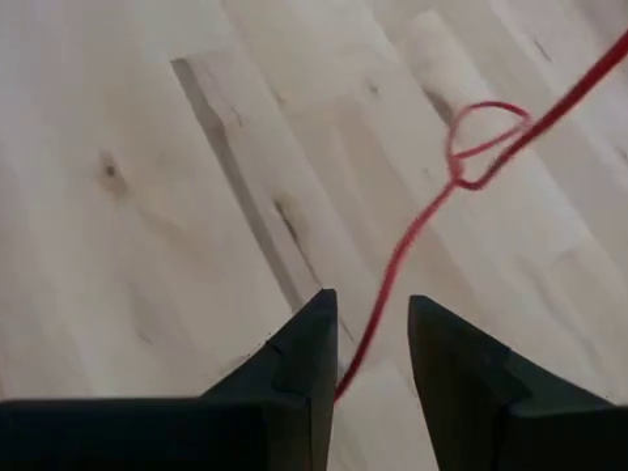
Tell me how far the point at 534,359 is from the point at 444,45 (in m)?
0.200

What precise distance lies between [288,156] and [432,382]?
0.548 ft

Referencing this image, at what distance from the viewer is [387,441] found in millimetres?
187

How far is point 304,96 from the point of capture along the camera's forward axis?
0.245 m

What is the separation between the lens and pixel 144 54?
24.2 centimetres

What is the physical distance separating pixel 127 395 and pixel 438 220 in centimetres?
17.2

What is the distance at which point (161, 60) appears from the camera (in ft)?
0.793

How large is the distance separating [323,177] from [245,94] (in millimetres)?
66

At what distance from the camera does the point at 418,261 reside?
0.219 meters

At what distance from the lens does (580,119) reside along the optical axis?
265 mm

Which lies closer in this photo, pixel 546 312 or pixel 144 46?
pixel 546 312

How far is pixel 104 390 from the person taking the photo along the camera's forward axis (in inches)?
7.19

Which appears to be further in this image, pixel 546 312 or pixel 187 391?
pixel 546 312

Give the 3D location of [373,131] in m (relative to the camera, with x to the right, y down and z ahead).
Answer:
(0.035, -0.060, 0.243)

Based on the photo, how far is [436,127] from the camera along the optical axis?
0.818ft

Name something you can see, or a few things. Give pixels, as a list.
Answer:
- cord (366, 329)

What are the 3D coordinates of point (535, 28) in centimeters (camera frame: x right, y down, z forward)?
(15.6, -14.6, 28.9)

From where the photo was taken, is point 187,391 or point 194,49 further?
point 194,49
